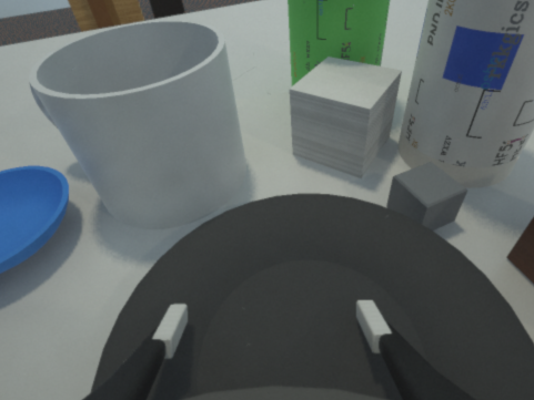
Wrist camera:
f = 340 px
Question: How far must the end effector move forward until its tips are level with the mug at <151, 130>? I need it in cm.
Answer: 2.3 centimeters.

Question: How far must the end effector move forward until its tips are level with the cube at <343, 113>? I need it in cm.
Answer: 5.8 centimeters.

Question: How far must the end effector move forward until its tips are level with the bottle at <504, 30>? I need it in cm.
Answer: 1.7 centimeters.

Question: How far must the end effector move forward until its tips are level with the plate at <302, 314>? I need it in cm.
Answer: 0.6 centimeters.

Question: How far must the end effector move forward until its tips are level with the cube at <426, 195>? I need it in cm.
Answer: 2.8 centimeters.

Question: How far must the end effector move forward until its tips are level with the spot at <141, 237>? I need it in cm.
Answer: 5.1 centimeters.

